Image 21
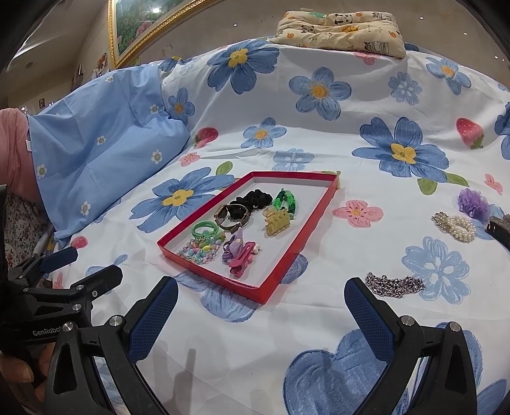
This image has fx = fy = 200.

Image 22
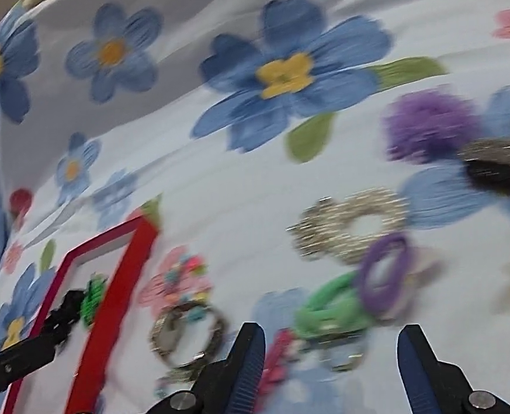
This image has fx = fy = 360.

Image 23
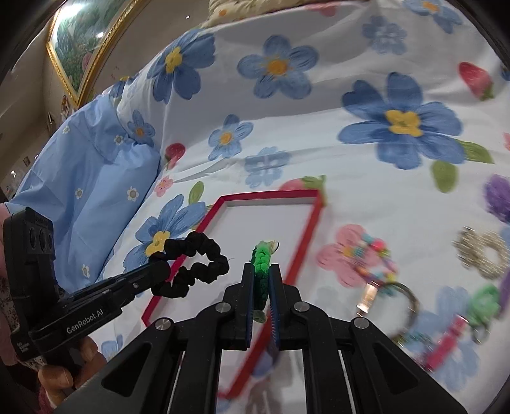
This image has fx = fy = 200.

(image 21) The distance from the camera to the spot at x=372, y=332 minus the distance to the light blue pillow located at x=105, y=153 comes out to -20 inches.
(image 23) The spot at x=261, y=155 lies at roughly 16 inches from the camera.
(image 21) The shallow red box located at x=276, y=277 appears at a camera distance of 8 inches.
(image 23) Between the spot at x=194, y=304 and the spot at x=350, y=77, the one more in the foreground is the spot at x=194, y=304.
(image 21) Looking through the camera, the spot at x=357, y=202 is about 13 inches away.
